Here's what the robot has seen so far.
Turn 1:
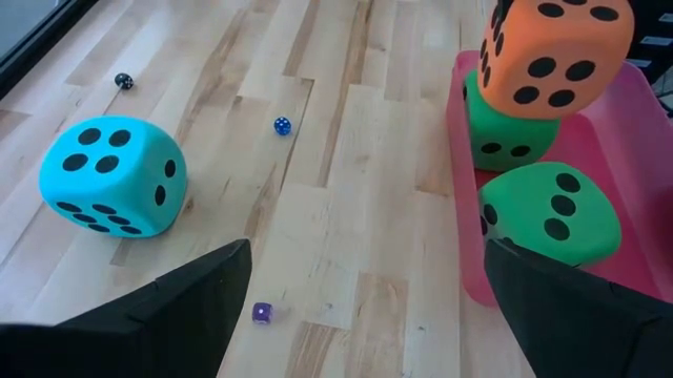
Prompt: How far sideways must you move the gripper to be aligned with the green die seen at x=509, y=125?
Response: 13.7 cm right

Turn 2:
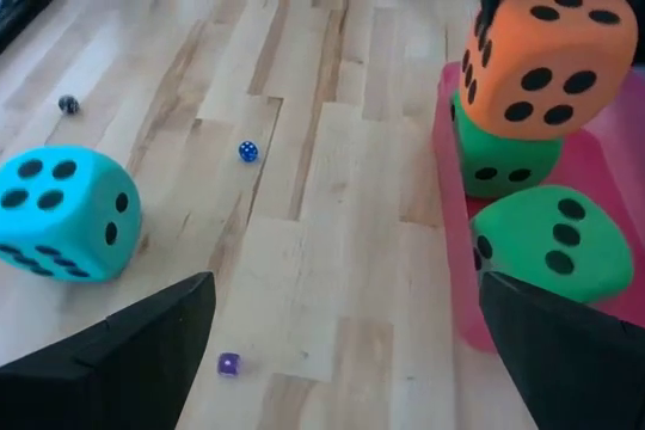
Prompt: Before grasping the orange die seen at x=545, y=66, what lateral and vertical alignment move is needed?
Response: 12.4 cm right, 6.3 cm up

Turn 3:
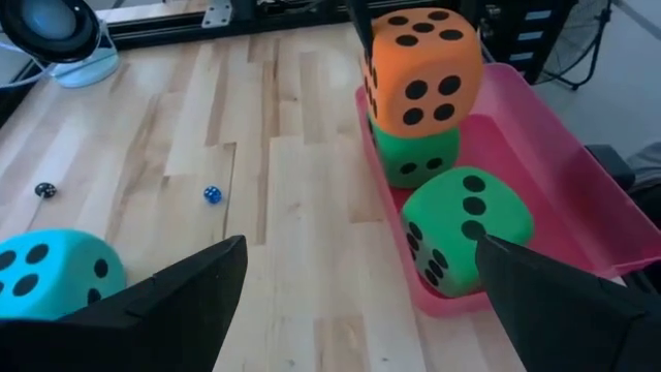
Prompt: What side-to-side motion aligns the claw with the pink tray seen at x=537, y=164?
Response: 21.0 cm right

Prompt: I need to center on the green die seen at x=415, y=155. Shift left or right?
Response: right

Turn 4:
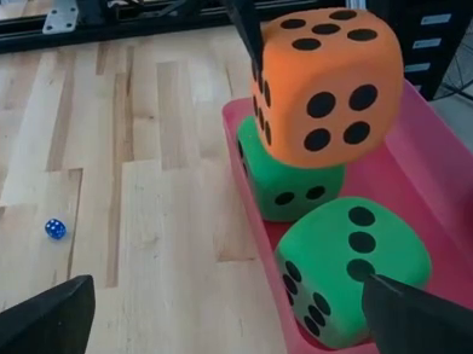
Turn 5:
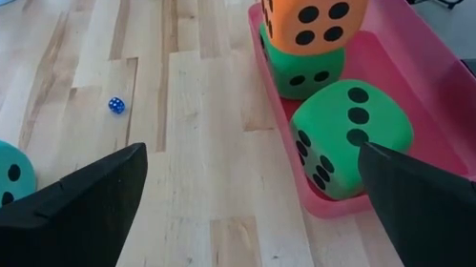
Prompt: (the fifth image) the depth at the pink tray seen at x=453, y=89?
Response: about 30.8 cm

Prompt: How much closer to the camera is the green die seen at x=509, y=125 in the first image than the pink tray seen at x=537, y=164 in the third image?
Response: 6.6 cm

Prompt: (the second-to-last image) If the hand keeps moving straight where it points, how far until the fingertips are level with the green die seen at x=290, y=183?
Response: about 21.5 cm

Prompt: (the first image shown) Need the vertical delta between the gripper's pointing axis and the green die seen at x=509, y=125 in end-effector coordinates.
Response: 0.9 cm up

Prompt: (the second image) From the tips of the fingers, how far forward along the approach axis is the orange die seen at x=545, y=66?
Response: about 14.5 cm

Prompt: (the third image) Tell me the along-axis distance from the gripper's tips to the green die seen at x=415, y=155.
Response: about 21.8 cm

